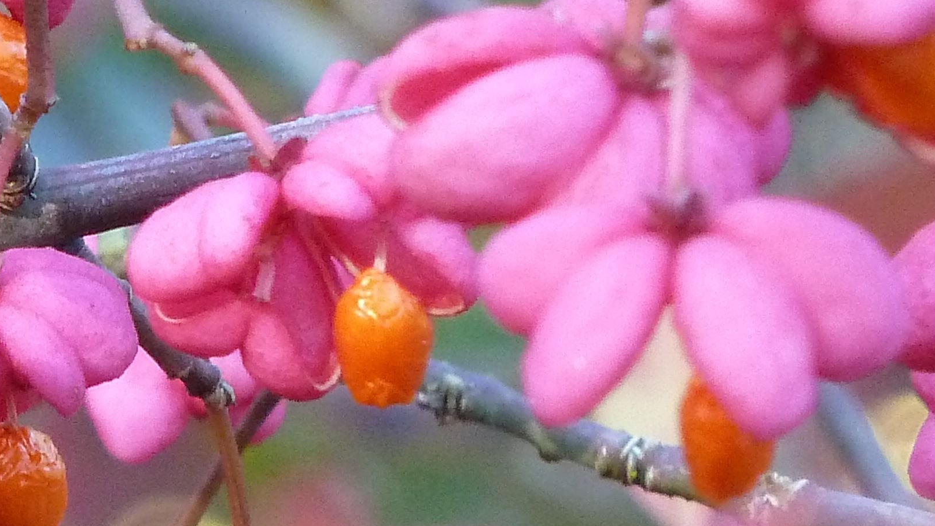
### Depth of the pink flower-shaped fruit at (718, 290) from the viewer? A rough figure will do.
Roughly 0.13 metres.

